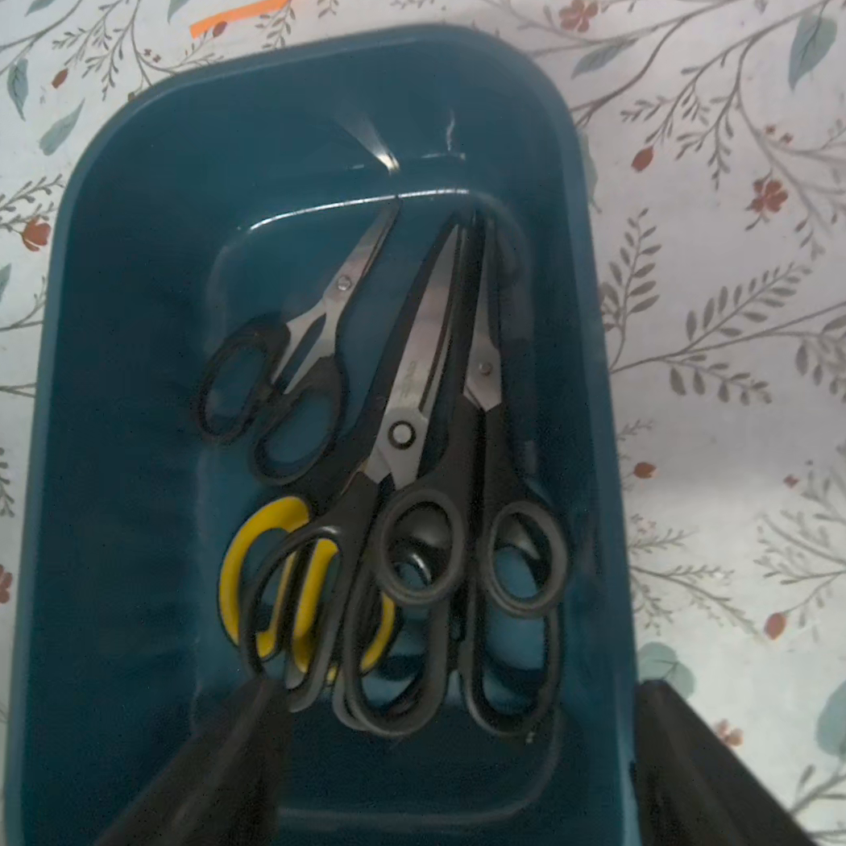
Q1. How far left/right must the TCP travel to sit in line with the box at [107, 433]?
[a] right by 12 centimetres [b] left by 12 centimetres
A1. [b]

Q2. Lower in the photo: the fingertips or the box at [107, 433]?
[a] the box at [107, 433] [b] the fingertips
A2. [b]

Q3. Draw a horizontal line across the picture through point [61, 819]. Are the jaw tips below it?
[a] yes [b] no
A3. [b]

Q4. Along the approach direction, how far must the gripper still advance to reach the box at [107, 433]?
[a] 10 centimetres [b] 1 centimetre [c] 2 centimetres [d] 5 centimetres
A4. [a]

